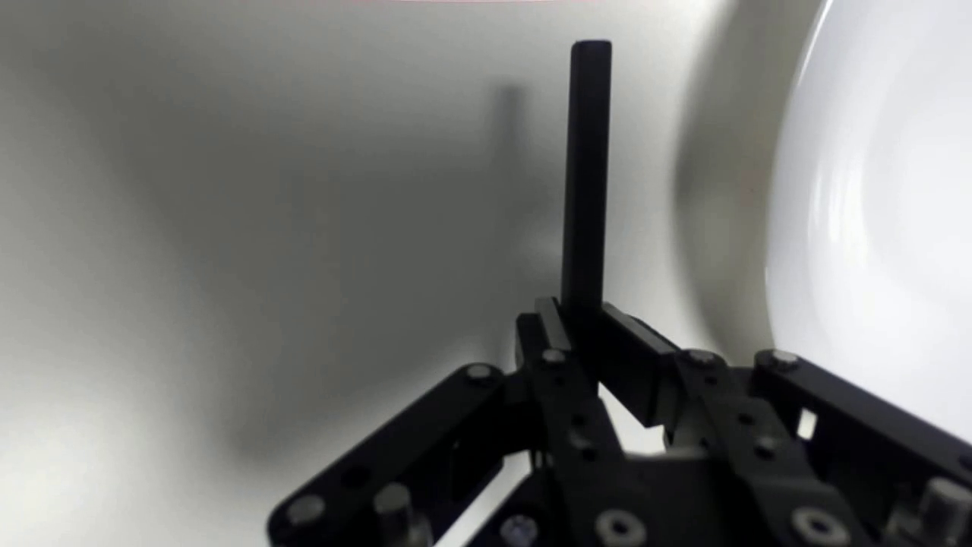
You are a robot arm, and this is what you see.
the handle width, estimated: 0.4 inches.
camera-to-handle distance: 5.6 inches.
the handle tip-to-tip length: 2.9 inches.
